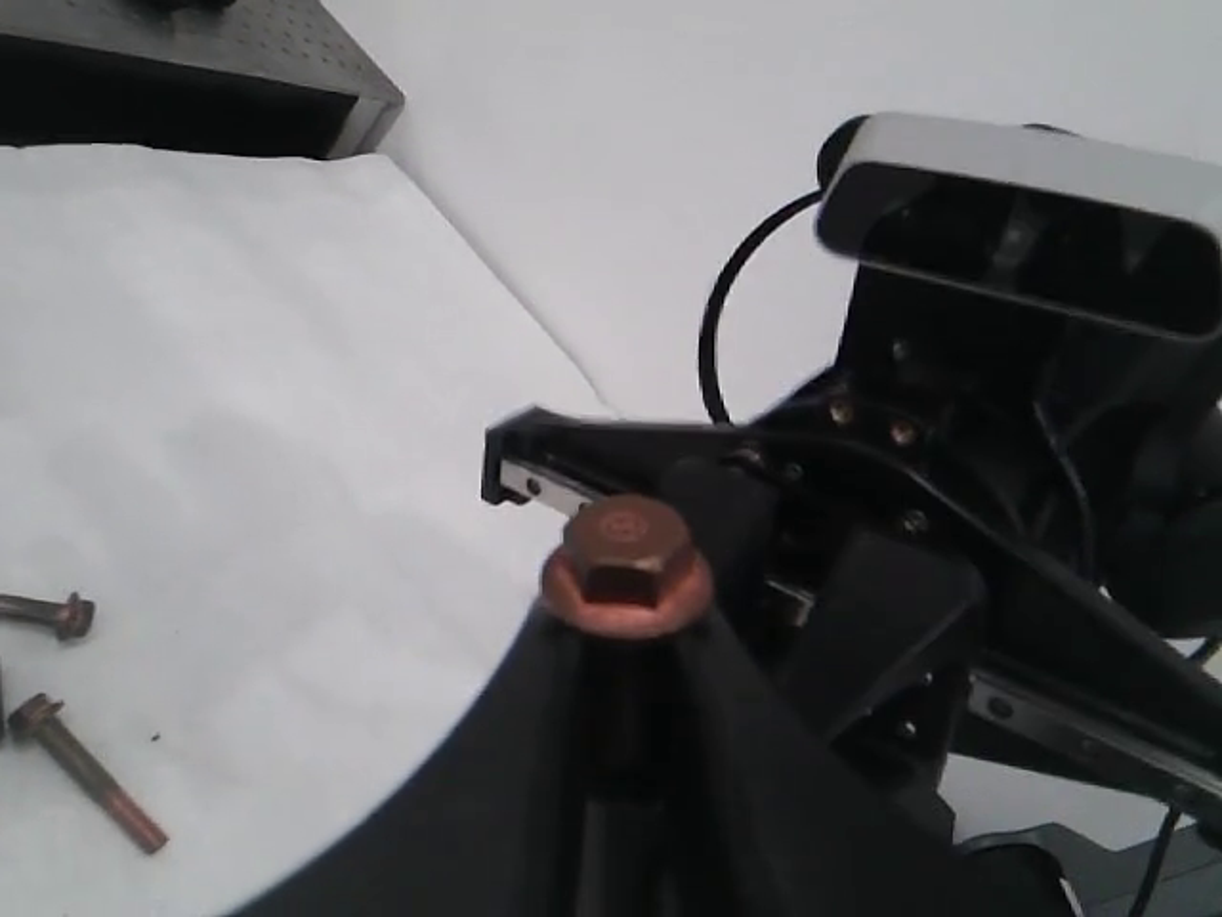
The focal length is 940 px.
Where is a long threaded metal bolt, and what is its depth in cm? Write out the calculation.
Position in the image: (35, 721)
Edge pixels: (22, 705), (166, 834)
Span in the image = sqrt((166 - 22)^2 + (834 - 705)^2) = 193 px
True span ≈ 7.4 cm
Distance from the camera = focal length * true span / span in the image = 940 * 7.4 / 193 = 36.0 cm
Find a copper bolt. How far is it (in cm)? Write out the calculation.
Position in the image: (625, 577)
Edge pixels: (553, 610), (690, 538)
Span in the image = sqrt((690 - 553)^2 + (610 - 538)^2) = 155 px
True span ≈ 1.7 cm
Distance from the camera = focal length * true span / span in the image = 940 * 1.7 / 155 = 10.3 cm
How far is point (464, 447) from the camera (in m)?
0.694
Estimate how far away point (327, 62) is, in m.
0.868
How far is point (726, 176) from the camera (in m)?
0.809
